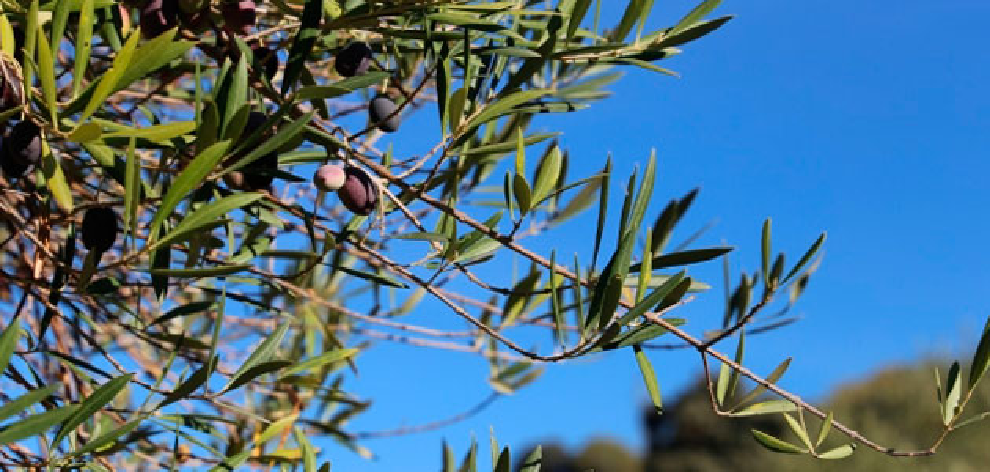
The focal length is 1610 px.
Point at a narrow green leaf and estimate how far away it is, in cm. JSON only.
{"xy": [602, 210], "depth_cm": 69.0}
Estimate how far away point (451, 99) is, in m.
0.708
